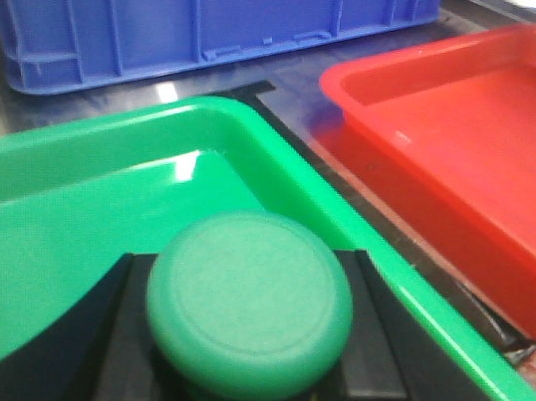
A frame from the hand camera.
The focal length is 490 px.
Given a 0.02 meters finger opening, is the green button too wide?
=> Yes.
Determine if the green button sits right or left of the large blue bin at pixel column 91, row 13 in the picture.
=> Right.
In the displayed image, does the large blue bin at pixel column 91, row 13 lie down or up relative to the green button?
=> Up.
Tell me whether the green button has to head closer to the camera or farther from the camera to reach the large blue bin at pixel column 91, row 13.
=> Farther.
